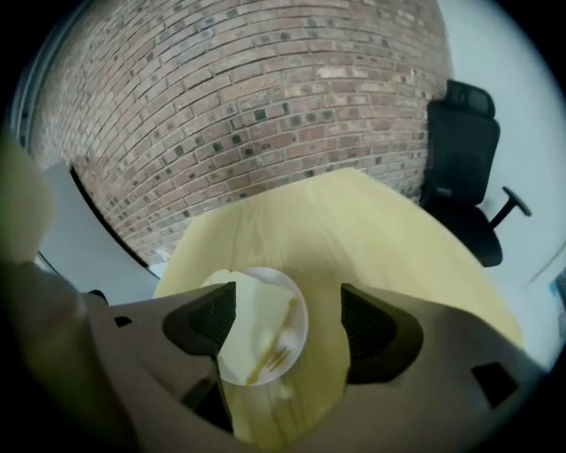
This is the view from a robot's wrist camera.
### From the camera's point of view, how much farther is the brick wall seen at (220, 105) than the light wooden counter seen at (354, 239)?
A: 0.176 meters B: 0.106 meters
A

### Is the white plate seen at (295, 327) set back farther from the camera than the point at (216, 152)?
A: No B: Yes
A

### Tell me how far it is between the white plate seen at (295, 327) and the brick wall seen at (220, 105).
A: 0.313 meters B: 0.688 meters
B

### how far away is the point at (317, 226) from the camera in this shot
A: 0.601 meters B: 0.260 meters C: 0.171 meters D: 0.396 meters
B

